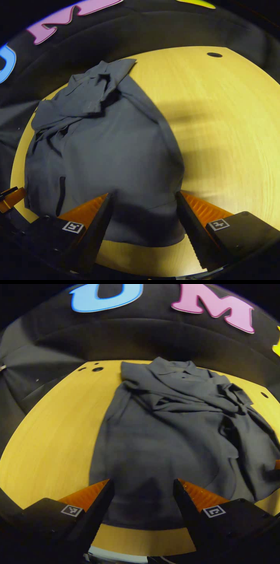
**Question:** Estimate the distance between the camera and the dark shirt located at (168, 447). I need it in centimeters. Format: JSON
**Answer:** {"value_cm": 20.5}

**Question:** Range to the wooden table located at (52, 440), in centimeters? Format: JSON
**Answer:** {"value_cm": 22.7}

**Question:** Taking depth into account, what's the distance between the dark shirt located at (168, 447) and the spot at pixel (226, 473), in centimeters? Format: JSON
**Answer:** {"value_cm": 11.8}

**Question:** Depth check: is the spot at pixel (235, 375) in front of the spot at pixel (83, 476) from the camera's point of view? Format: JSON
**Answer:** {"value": false}

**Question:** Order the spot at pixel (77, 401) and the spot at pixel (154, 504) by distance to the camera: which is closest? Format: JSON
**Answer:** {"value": "spot at pixel (154, 504)"}

